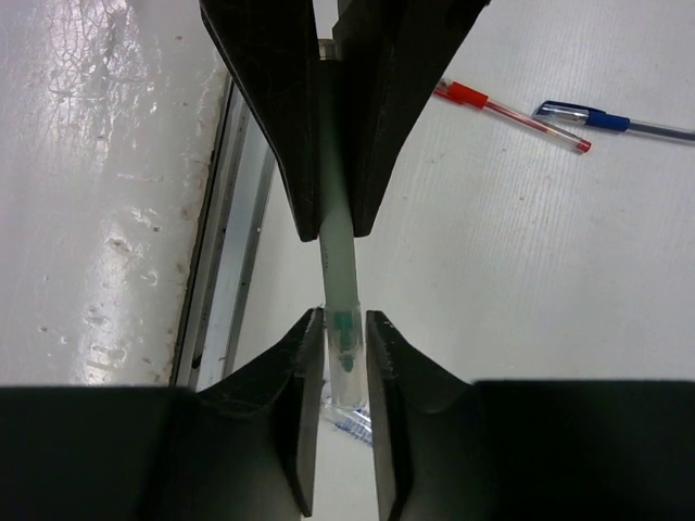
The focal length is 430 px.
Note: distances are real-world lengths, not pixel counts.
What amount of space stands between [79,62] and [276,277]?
0.808 feet

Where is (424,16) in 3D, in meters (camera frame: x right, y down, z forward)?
(0.016, -0.049, 0.086)

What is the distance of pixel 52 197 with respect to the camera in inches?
14.19

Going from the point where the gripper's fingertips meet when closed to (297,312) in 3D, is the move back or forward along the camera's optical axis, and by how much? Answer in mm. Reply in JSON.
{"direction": "forward", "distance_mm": 192}

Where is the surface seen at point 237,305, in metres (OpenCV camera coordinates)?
(-0.087, 0.038, 0.350)

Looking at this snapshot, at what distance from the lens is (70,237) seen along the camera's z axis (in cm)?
36.0

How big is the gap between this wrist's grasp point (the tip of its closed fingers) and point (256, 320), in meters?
0.211

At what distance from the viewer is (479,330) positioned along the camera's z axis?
32.7 centimetres

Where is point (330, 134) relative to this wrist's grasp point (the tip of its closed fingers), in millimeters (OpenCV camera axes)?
(-4, -57, -25)

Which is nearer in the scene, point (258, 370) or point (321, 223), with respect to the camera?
point (258, 370)

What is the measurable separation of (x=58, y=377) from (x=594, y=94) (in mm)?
489

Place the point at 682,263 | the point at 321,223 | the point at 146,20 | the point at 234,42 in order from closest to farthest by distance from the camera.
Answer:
1. the point at 234,42
2. the point at 321,223
3. the point at 682,263
4. the point at 146,20

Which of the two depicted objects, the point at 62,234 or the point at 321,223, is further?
the point at 62,234

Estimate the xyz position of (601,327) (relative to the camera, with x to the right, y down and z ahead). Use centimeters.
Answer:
(19.3, 5.1, 31.8)

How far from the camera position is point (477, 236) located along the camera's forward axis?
32.6cm

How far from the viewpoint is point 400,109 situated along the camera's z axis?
105 millimetres

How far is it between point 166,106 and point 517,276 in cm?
31.0

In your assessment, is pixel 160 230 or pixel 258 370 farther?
pixel 160 230

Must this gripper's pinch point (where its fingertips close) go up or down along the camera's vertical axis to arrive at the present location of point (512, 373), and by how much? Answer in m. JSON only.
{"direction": "down", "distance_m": 0.067}

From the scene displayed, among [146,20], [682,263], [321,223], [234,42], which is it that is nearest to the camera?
[234,42]

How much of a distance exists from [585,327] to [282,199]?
9.91 inches

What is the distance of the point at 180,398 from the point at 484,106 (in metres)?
0.336

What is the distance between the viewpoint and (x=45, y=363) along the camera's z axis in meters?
0.365

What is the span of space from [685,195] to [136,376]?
45.2 cm

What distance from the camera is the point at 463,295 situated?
1.075 ft

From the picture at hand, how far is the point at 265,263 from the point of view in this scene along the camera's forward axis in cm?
34.4

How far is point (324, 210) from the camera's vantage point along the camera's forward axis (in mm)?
132
